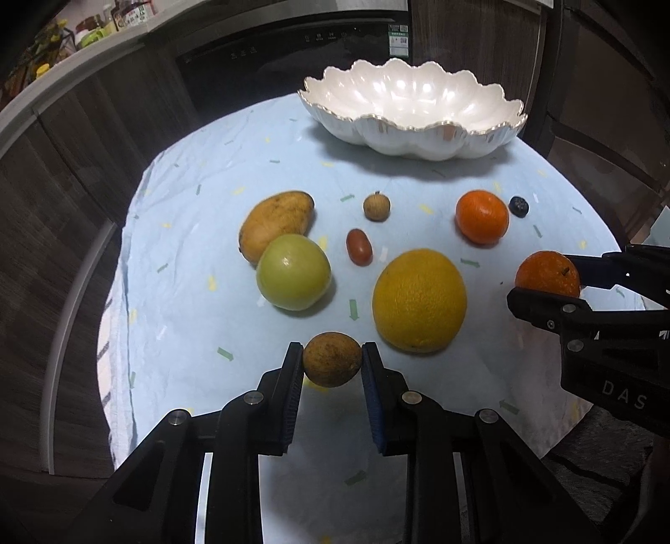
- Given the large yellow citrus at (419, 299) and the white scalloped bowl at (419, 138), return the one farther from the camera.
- The farther one is the white scalloped bowl.
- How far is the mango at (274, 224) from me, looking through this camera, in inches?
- Roughly 7.0 inches.
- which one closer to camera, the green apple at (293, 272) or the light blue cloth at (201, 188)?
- The green apple, by the look of it.
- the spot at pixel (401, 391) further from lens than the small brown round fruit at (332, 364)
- No
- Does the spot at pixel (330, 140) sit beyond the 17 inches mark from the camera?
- No
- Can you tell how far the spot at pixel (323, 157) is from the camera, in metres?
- That's 0.266 metres.
